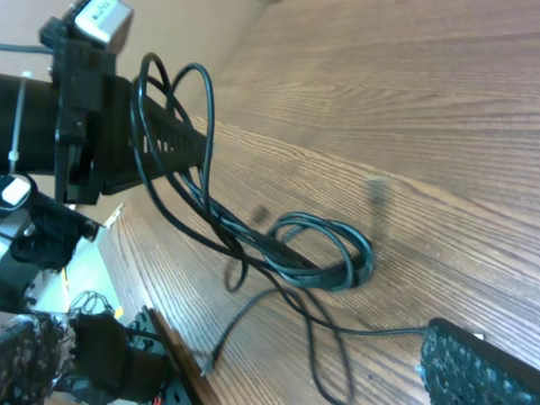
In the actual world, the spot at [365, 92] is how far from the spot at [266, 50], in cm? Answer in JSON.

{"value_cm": 39.7}

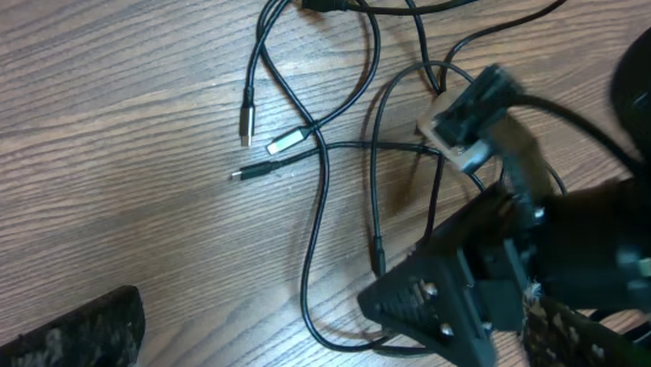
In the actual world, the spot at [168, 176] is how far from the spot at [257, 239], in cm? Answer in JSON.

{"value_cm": 7.9}

